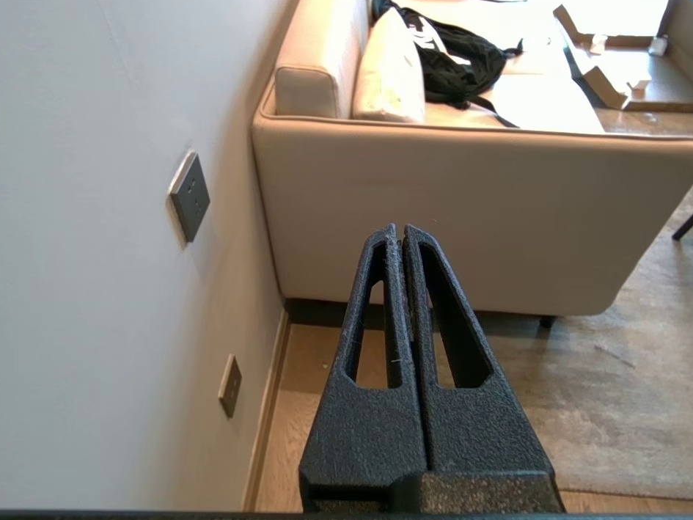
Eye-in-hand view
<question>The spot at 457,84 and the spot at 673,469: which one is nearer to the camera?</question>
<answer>The spot at 673,469.</answer>
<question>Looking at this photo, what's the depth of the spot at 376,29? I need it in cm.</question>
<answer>~122.5 cm.</answer>
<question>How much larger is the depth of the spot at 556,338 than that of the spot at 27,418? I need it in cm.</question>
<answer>~98.6 cm.</answer>
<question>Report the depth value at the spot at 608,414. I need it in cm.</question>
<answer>~119.4 cm.</answer>
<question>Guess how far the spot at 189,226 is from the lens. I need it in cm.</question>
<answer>~61.3 cm.</answer>
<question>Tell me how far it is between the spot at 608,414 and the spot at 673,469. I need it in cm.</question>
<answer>~17.6 cm.</answer>
